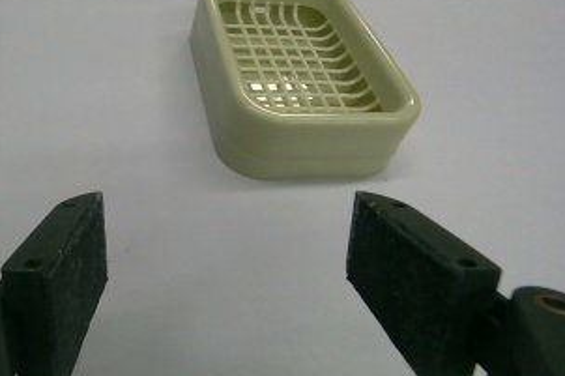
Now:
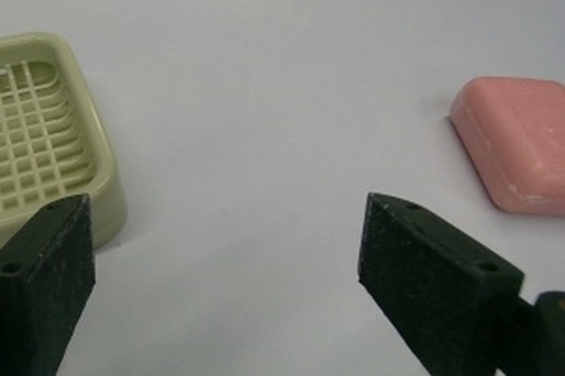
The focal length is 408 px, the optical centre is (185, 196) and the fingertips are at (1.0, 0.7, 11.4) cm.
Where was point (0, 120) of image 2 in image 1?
[279, 47]
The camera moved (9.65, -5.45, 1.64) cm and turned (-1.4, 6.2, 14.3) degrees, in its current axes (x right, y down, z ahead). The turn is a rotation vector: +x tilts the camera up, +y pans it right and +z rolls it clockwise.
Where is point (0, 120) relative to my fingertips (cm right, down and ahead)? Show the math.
In image 1: (279, 47)
Lens distortion: small
With the camera's turn undone = (279, 47) rotated by (1.4, -6.2, -14.3) degrees = (194, 25)
Parallax in x = 194 − 0 = 194 px
Pixels from centre = 194 − 185 = 9 px
Depth = (focal length × move right − pixels from centre × move ahead) / parallax = (408 × 9.65 − 9 × 1.64) / 194 = (3937.2 − 14.76) / 194 = 3922.44 / 194 = 20.2 cm
Right of the camera = (x − centre x) × depth / focal length = (0 − 185) × 20.2 / 408 = -9.2 cm
Down from the camera = (y − centre y) × depth / focal length = (120 − 196) × 20.2 / 408 = -3.8 cm
From the fingertips = (right, down, depth) − fingertips = (-9.2, -3.8, 20.2) − (1.0, 0.7, 11.4) = (-10.2, -4.5, 8.8) cm
Between the fingers? no
